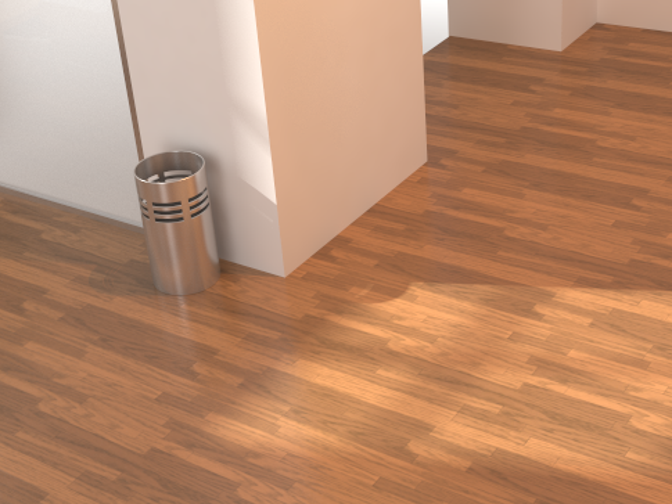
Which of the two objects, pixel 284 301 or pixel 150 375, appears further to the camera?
pixel 284 301

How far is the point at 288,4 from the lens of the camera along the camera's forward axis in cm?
401

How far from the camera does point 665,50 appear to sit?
230 inches

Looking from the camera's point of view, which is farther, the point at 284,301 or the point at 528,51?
the point at 528,51

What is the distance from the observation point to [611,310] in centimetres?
405

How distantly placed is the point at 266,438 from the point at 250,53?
1243mm

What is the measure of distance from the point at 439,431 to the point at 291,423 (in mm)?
437

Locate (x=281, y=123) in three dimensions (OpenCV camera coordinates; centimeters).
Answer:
(-18, -43, 413)

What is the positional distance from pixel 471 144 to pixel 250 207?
4.11 ft

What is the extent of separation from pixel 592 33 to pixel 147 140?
2.61m

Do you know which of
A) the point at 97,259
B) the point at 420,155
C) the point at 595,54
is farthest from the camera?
the point at 595,54

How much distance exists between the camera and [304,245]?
14.5 feet

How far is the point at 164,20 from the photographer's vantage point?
4106mm

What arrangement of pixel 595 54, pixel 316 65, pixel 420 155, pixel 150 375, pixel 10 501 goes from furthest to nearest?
pixel 595 54, pixel 420 155, pixel 316 65, pixel 150 375, pixel 10 501

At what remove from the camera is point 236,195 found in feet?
14.2

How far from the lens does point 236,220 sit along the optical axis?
438cm

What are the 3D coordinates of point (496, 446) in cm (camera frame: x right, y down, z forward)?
(45, 55, 351)

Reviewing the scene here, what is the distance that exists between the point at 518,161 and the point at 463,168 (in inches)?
8.7

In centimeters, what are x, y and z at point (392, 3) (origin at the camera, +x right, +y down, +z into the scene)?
(21, -91, 455)

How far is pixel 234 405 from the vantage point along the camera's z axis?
3.75 meters

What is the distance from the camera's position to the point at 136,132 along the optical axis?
4.47 m

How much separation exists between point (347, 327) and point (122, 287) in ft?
2.88

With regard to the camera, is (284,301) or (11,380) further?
(284,301)
